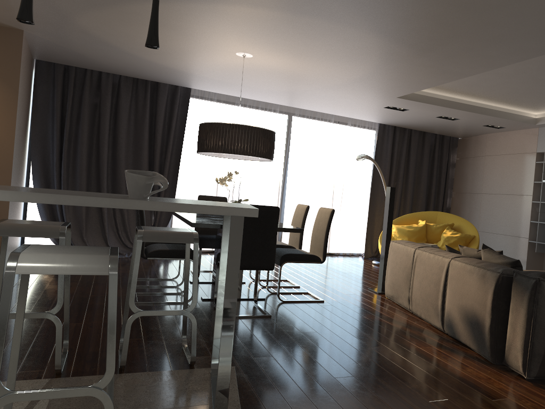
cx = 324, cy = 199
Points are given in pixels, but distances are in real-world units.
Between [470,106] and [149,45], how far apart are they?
5.70 m

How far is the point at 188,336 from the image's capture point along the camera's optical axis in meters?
3.35

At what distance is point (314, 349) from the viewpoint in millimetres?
3316

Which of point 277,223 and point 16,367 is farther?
point 277,223

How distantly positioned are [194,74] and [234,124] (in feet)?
6.22

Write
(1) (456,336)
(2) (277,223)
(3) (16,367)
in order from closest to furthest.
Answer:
(3) (16,367) → (1) (456,336) → (2) (277,223)

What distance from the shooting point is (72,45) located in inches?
204

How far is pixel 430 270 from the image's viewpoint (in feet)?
14.0

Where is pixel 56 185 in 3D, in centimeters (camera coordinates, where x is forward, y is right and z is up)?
(633, -362, 20)

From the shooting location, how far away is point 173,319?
3751 millimetres

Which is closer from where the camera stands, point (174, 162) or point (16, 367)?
point (16, 367)

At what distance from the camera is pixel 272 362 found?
9.80 ft

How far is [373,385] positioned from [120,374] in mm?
1435

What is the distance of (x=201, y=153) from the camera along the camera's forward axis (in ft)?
16.2

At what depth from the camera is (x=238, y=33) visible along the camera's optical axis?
428 cm

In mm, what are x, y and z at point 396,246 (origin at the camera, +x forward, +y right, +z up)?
(5109, 788, -513)

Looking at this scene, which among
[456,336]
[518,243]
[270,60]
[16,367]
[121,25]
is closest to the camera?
[16,367]

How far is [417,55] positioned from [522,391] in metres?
3.01

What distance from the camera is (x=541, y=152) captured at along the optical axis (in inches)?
295

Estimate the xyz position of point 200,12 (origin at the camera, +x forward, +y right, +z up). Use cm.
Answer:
(384, -101, 154)

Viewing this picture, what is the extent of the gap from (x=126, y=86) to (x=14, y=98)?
2.05 m

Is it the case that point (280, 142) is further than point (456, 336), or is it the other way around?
point (280, 142)

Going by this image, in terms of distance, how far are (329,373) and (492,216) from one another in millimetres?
6259
